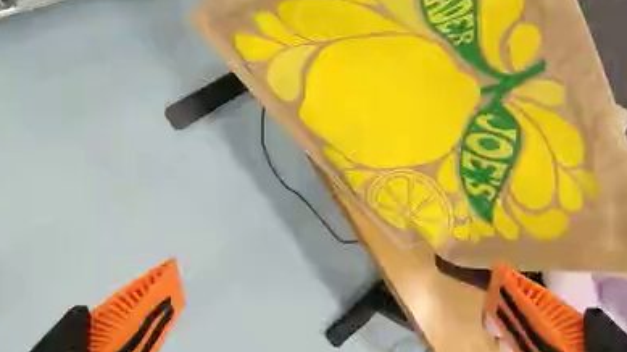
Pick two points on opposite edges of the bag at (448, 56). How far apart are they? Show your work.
Physical span ≈ 31.8 cm
Edge pixels: (263, 103), (584, 23)
Span in the image = √((584 − 263)² + (103 − 23)²) = 331 px
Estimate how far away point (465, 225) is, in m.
0.468
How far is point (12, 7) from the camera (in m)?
0.814
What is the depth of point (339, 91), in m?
0.424
